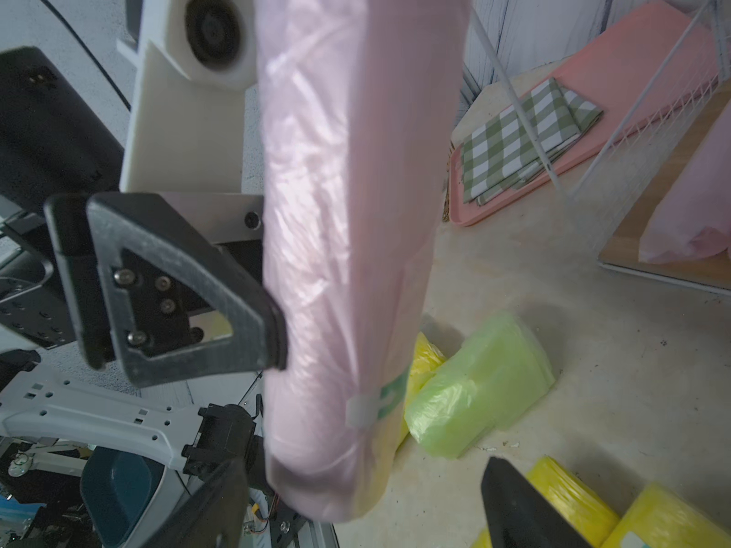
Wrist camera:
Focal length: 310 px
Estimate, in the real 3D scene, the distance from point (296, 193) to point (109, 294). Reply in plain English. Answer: Close to 0.083m.
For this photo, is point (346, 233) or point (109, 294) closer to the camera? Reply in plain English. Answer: Point (346, 233), it seems.
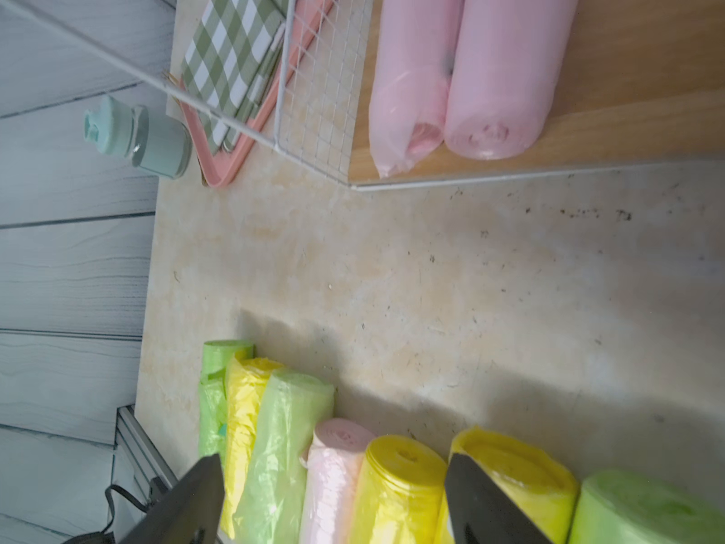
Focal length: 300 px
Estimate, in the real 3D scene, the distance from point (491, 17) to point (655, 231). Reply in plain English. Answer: Close to 0.111m.
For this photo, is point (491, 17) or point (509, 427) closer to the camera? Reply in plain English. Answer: Point (491, 17), it seems.
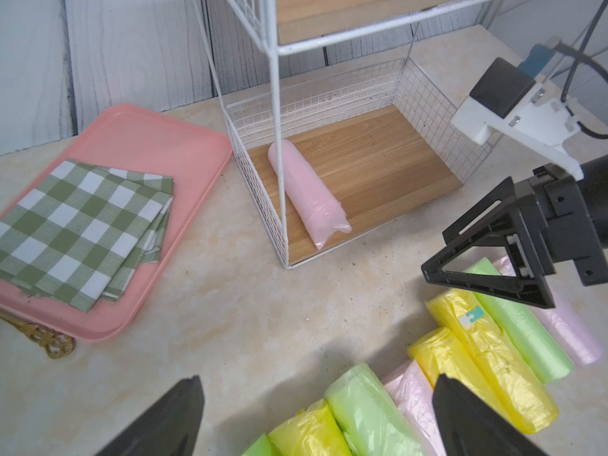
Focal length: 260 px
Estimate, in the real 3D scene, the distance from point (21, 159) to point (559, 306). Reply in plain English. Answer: Close to 0.709m.
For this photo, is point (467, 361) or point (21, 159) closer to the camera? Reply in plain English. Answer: Point (467, 361), it seems.
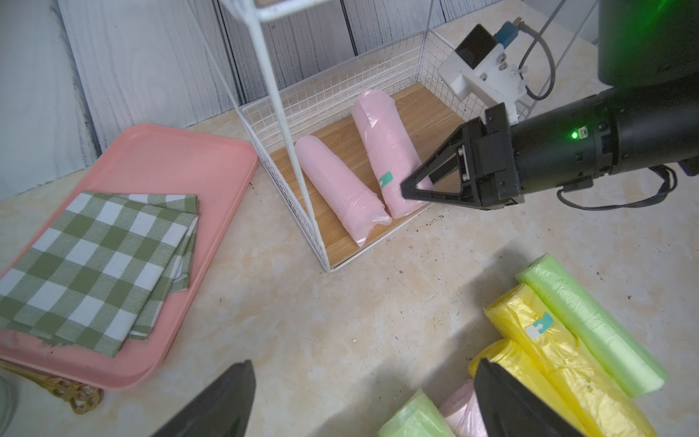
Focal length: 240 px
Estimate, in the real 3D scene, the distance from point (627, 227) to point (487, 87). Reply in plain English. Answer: Close to 0.288m.
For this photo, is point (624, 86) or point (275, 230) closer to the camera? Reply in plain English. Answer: Point (624, 86), it seems.
